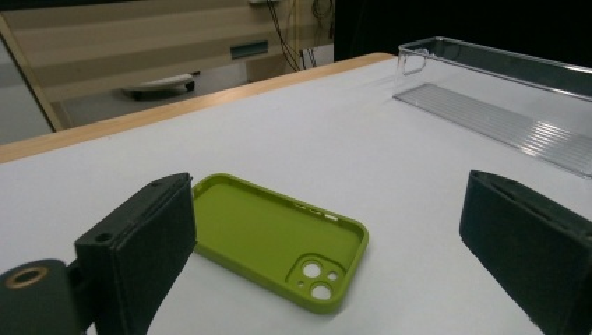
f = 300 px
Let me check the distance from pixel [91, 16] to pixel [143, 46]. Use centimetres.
19.6 cm
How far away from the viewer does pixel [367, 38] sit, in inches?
56.1 in
